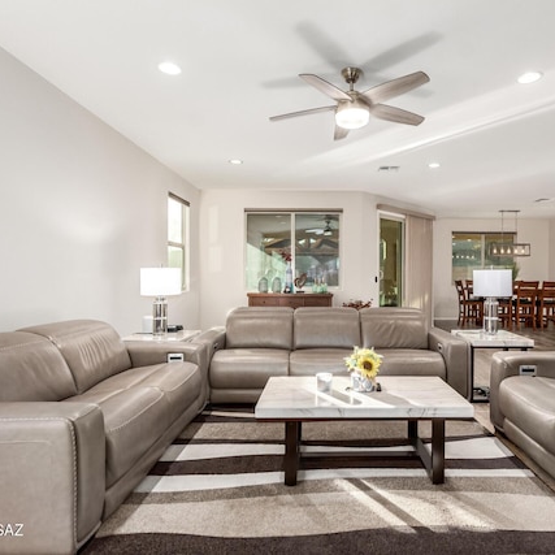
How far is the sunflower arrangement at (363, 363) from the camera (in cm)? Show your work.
Edge pixels: (345, 358), (379, 371)
Real span: about 21.3 cm
Span in the image = sqrt((379 - 345)^2 + (371 - 358)^2) = 36 px
Focal length: about 420 px
Distance from the camera = focal length * real span / span in the image = 420 * 21.3 / 36 = 248.5 cm
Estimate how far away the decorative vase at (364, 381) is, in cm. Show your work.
Edge pixels: (350, 379), (376, 388)
Real span: about 16.4 cm
Span in the image = sqrt((376 - 350)^2 + (388 - 379)^2) = 28 px
Distance from the camera = focal length * real span / span in the image = 420 * 16.4 / 28 = 246.0 cm
